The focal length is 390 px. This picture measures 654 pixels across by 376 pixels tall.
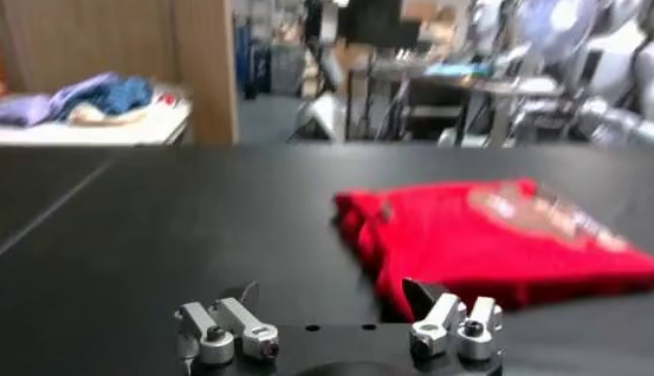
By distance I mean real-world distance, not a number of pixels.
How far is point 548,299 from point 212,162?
49.7 cm

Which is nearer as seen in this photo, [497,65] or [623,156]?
[623,156]

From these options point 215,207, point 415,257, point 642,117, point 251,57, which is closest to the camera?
point 415,257

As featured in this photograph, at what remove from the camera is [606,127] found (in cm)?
167.9

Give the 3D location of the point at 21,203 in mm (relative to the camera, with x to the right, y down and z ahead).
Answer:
(-365, 19, 451)

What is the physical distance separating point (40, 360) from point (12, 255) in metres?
0.157

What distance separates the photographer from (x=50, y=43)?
49.65 inches

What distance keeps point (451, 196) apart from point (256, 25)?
777.3 cm

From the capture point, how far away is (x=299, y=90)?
6.228 metres

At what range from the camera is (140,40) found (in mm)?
1352

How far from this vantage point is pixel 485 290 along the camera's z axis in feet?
1.013

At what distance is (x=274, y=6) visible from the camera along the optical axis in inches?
284.07

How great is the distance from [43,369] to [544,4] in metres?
1.974

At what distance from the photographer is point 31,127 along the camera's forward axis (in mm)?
792

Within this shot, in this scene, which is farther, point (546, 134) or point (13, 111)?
point (546, 134)

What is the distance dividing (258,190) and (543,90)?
1576 mm

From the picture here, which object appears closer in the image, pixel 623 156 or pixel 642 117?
pixel 623 156

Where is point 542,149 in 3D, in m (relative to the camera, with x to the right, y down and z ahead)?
(0.430, -0.077, 0.785)

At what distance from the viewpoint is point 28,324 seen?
0.270 metres

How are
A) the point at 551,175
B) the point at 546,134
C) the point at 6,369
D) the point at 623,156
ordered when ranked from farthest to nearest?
the point at 546,134 > the point at 623,156 > the point at 551,175 > the point at 6,369

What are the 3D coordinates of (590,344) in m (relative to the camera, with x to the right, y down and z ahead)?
(0.196, 0.117, 0.289)

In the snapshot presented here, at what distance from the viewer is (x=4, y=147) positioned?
2.157 ft

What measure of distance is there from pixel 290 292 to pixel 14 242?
0.281 m
